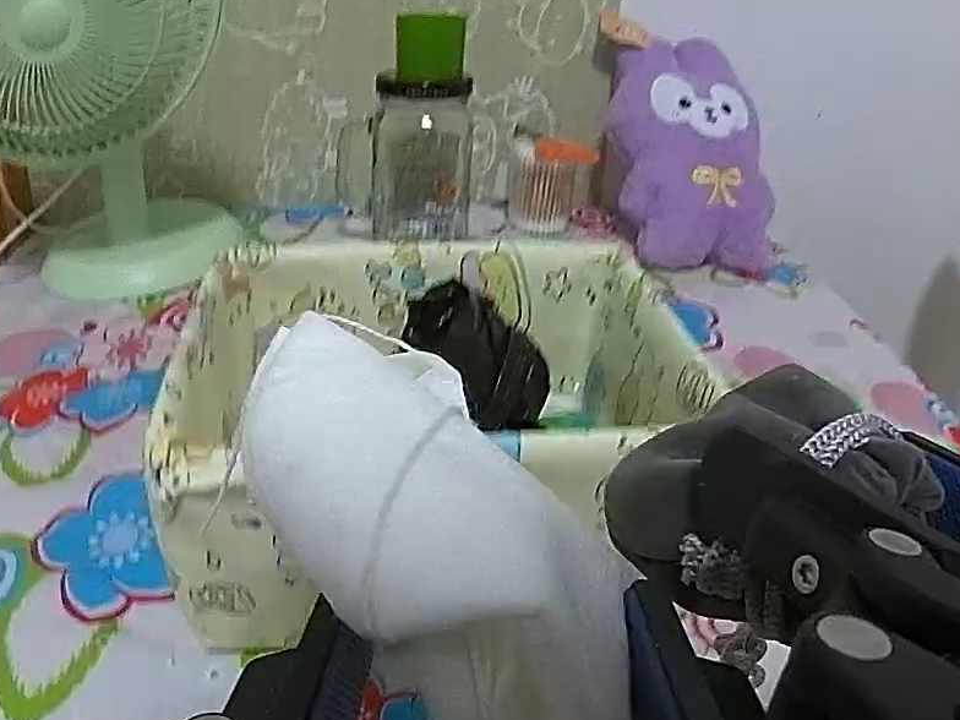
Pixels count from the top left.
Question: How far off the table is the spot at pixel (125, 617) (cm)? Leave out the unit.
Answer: 0.0

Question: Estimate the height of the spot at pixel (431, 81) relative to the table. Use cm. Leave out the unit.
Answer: 13.8

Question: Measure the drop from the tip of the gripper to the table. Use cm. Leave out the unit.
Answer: 13.1

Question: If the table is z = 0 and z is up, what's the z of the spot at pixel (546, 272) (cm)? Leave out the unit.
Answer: 8.6

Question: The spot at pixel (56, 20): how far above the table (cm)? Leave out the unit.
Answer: 20.8

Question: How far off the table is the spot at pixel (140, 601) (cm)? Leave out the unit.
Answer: 0.0

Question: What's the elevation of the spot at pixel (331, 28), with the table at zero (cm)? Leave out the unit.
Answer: 16.4

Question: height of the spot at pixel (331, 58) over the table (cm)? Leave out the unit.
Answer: 13.6

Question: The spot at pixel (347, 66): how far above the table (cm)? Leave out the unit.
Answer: 12.9

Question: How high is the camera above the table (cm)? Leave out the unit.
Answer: 23.3

